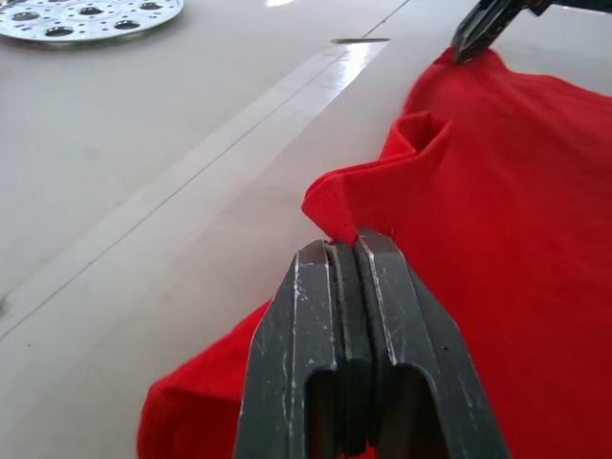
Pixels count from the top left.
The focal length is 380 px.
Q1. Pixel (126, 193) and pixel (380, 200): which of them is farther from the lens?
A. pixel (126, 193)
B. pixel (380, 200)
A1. A. pixel (126, 193)

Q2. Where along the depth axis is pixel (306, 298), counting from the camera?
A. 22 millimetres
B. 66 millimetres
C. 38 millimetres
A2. B. 66 millimetres

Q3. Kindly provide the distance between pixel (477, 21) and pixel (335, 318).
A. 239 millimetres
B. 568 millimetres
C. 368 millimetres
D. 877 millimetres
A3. C. 368 millimetres

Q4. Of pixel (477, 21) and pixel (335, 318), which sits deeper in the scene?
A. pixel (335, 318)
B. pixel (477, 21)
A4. B. pixel (477, 21)

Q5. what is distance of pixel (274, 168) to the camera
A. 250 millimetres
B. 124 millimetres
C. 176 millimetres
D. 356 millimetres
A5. A. 250 millimetres

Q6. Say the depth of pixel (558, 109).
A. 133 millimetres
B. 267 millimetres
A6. B. 267 millimetres

